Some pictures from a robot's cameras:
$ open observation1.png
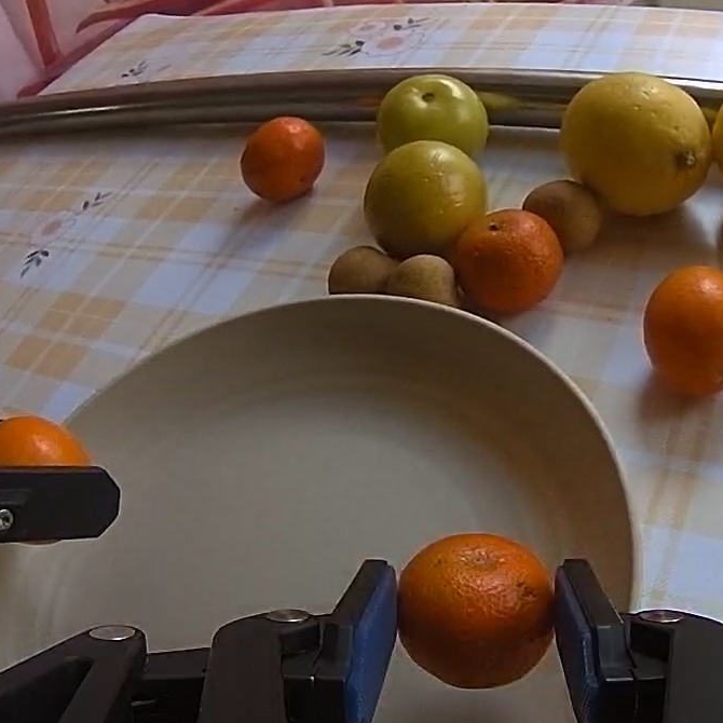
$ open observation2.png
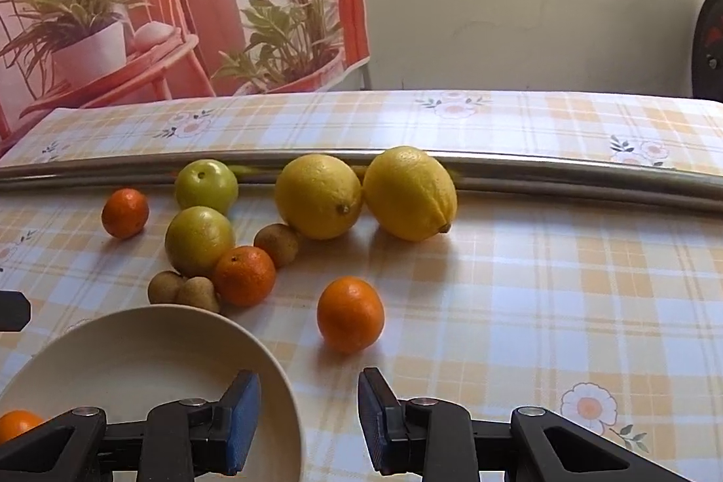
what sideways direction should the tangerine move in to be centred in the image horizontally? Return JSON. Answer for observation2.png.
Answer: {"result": "right"}
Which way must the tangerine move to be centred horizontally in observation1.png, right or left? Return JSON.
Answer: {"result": "left"}
